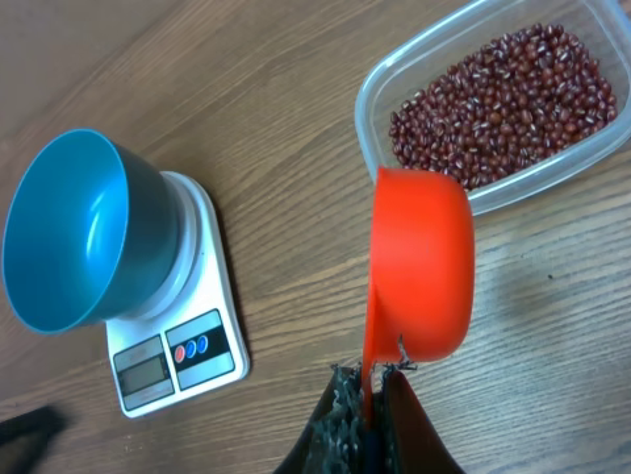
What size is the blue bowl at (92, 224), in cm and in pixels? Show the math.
Real size ≈ 16.7 cm
Edges: (31, 328), (137, 157)
Size in pixels = sqrt((137 - 31)^2 + (328 - 157)^2) = 201 px
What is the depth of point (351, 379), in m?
0.09
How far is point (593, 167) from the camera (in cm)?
27.9
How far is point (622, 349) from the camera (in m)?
0.26
